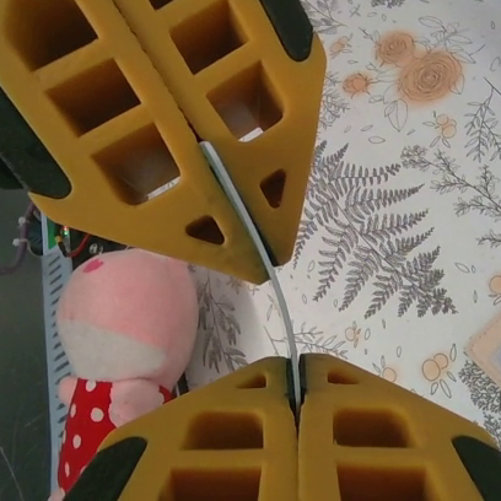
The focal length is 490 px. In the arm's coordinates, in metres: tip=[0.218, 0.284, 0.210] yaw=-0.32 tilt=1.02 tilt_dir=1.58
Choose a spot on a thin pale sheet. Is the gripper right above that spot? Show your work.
Thin pale sheet: pixel (257, 237)
Spot straight below the gripper: (479, 424)
Error right in the picture ≈ 0.007 m, ignoring height (the point only appears left of the landing spot because of the viewpoint)
Error up in the picture ≈ 0.019 m
Picture right, in the arm's axes = (cos(yaw), sin(yaw)) = (cos(-0.32), sin(-0.32)) = (0.949, -0.315)
Picture up, in the arm's axes = (-sin(yaw), cos(yaw)) = (0.315, 0.949)
Move = error right × picture right + error up × picture up = 0.007 × (0.949, -0.315) + 0.019 × (0.315, 0.949) = (0.013, 0.016) m
Goal = tip + move = (0.218, 0.284) + (0.013, 0.016) = (0.231, 0.300) m
Distance to move = √(0.013² + 0.016²) = 0.021 m
Lined up (within 0.02 m)? 0.021 ≥ 0.02, so no
